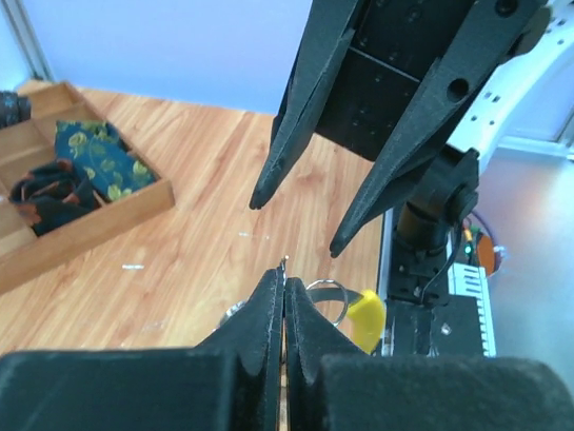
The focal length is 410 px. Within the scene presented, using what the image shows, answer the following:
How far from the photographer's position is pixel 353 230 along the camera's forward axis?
16.3cm

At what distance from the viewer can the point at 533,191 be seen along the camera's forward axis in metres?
0.627

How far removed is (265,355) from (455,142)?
0.411 meters

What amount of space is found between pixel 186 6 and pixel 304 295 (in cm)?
72.2

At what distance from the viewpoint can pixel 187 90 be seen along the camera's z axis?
811 millimetres

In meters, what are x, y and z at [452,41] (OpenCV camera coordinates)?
(0.070, -0.073, 0.175)

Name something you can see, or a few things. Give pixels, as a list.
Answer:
- ring (329, 292)

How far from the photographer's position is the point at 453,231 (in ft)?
1.772

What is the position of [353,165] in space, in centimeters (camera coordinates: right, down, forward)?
(10.5, -7.8, 65.5)

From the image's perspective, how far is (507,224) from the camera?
22.62 inches

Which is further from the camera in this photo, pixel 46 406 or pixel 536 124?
pixel 536 124

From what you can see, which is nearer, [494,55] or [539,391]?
[539,391]

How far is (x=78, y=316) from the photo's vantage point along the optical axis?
449 mm

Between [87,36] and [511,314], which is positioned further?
[87,36]

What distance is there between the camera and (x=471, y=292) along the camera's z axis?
490mm

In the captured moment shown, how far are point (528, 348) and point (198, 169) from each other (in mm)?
496

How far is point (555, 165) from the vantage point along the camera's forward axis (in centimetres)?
67.5

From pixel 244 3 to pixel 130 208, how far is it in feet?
1.299
